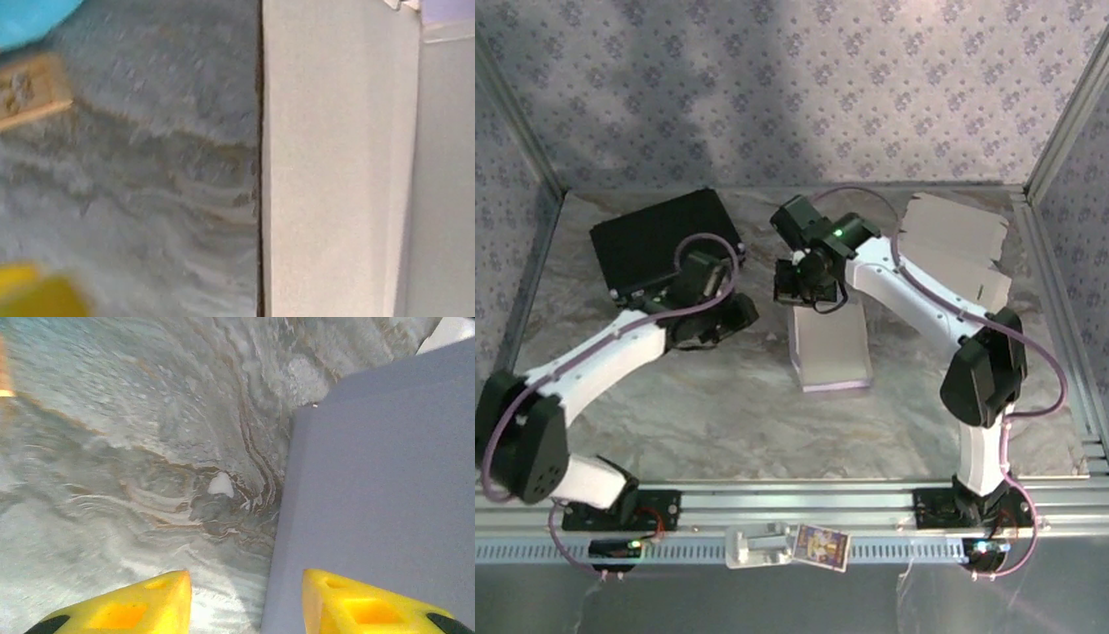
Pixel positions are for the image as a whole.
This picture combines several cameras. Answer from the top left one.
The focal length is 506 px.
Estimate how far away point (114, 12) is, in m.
0.27
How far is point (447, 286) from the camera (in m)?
0.23
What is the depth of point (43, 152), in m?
0.30
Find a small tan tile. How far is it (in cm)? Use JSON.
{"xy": [22, 93], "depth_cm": 28.3}
